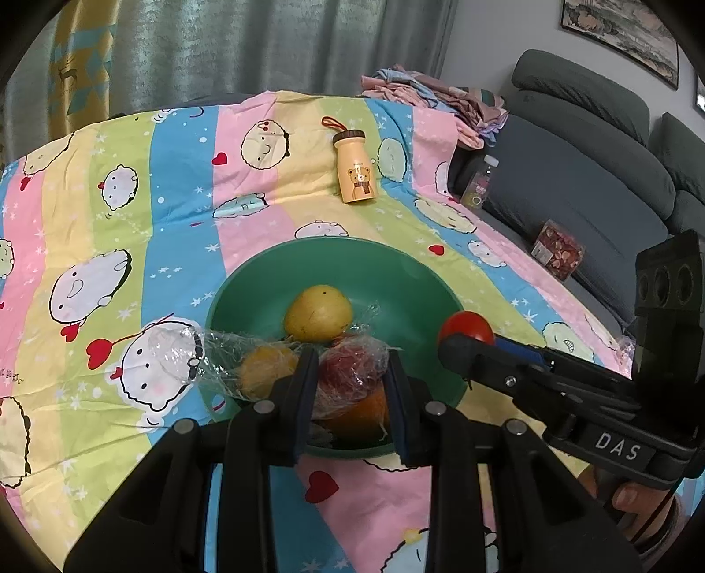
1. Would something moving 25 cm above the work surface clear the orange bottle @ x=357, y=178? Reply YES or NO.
YES
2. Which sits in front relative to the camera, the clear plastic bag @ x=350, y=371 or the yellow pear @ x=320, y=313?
The clear plastic bag
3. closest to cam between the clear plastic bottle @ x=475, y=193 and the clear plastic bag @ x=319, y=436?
The clear plastic bag
